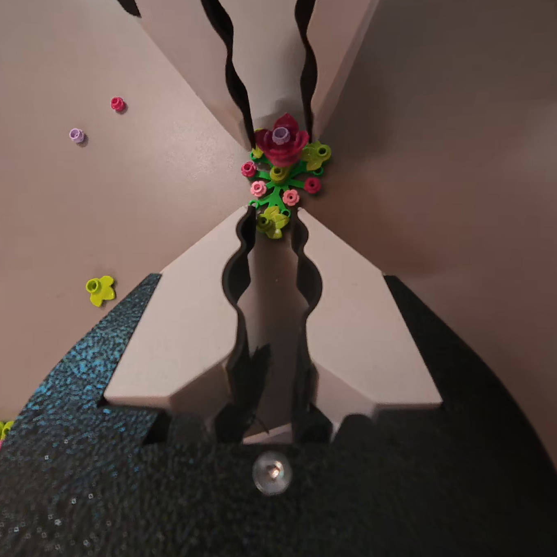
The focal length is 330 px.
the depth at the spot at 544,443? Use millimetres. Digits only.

131

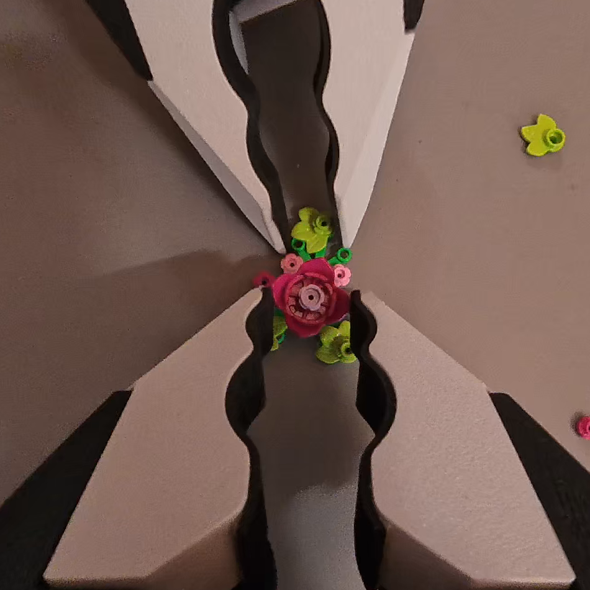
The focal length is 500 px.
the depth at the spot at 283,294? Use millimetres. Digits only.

149

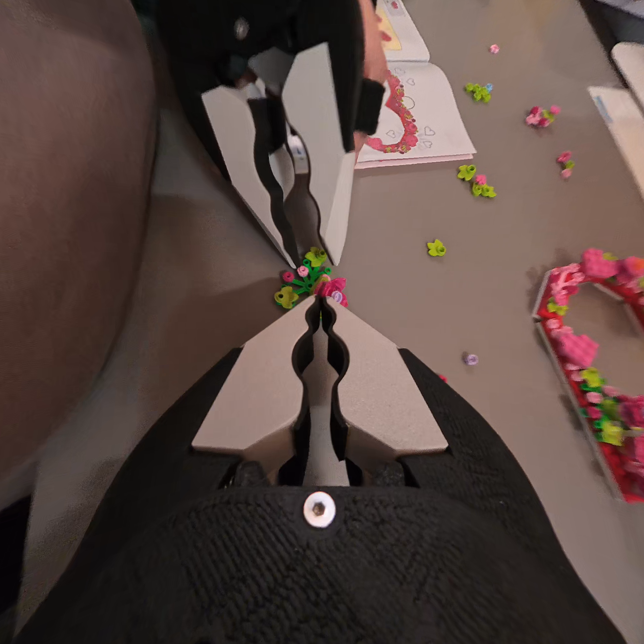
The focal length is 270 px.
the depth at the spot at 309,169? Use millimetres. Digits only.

140

